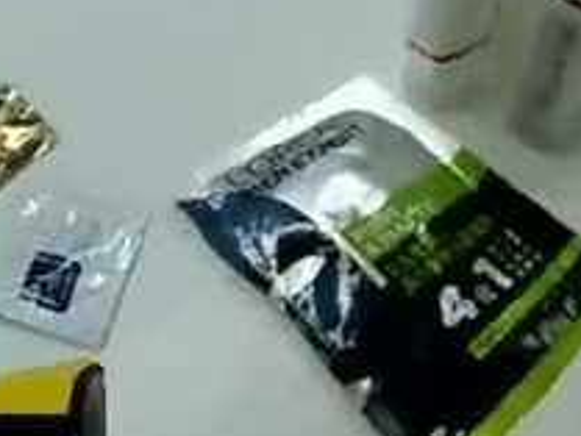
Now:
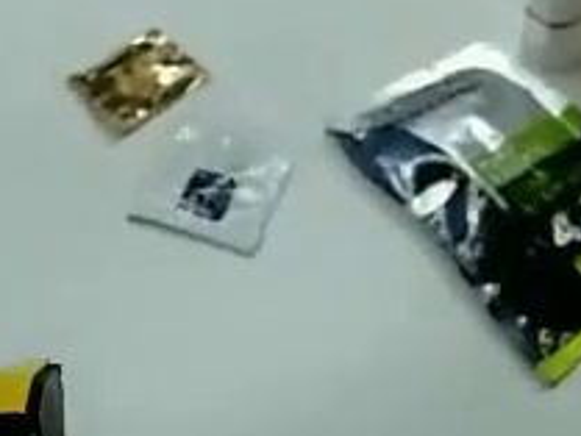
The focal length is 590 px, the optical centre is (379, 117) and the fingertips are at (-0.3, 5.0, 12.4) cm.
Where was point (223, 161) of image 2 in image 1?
[67, 241]
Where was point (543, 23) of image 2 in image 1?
[427, 56]
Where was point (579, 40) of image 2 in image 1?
[471, 71]
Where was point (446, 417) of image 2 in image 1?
out of view
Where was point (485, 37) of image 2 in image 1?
[364, 72]
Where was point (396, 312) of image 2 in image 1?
[256, 418]
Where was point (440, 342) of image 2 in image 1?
out of view
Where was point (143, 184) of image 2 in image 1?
out of view
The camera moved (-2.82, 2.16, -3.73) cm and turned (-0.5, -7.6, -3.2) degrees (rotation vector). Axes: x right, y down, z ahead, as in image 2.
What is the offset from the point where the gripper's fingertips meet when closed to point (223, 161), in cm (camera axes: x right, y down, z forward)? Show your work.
Match in image 1: (67, 241)
Lens distortion: too large to triangulate
Depth by eye ≈ 26.2 cm
Right of the camera ≈ -7.1 cm
Down from the camera ≈ 2.0 cm
Offset = (right, down, depth) − fingertips = (-7.1, 2.0, 26.2) − (-0.3, 5.0, 12.4) = (-6.8, -3.0, 13.8) cm
Is that point where the fingertips would close? no
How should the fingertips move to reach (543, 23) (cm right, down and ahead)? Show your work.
Match in image 1: (427, 56)
Lens distortion: too large to triangulate
Depth by eye ≈ 29.7 cm
Right of the camera ≈ 8.6 cm
Down from the camera ≈ -4.9 cm
Offset = (right, down, depth) − fingertips = (8.6, -4.9, 29.7) − (-0.3, 5.0, 12.4) = (8.9, -9.9, 17.3) cm
Is that point where the fingertips would close? no
